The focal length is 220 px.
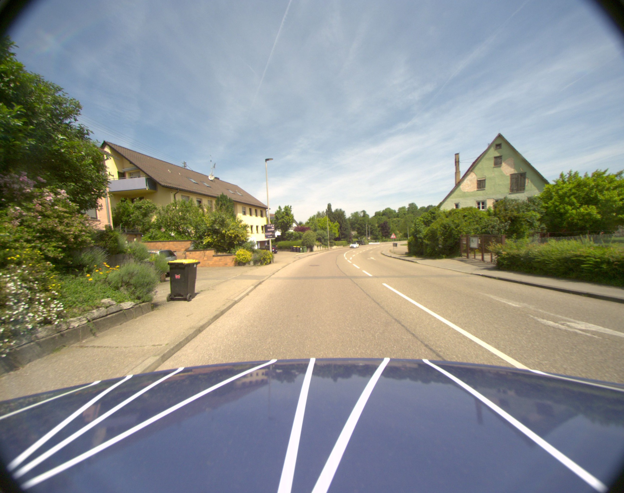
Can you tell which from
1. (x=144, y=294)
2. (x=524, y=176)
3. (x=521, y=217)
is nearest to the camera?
(x=144, y=294)

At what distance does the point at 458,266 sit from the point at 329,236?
126 feet

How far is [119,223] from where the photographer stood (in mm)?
17571

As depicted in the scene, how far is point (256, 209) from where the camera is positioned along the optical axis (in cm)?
3678

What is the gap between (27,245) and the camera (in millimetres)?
3802

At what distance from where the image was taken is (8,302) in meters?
2.82

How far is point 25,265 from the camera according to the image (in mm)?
3366

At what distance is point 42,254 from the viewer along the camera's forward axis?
13.1ft

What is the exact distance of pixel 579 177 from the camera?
1643 cm

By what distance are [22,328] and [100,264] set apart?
2419 mm

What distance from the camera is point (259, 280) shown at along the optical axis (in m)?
10.1

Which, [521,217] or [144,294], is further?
[521,217]

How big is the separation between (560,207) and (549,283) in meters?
14.5

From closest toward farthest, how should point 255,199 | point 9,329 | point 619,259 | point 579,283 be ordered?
point 9,329, point 619,259, point 579,283, point 255,199

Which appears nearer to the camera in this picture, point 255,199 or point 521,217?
point 521,217

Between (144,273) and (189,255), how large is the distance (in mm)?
15103

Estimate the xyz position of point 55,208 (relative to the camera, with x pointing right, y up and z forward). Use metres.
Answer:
(-5.17, 0.82, 4.40)

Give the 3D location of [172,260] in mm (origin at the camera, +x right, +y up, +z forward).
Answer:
(-7540, -593, 11736)

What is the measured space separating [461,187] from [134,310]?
30539 millimetres

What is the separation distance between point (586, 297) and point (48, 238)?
40.1 feet

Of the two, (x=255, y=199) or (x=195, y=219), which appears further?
(x=255, y=199)

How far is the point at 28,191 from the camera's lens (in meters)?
4.17

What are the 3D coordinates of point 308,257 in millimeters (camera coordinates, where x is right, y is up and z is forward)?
(-660, -1060, 27480)
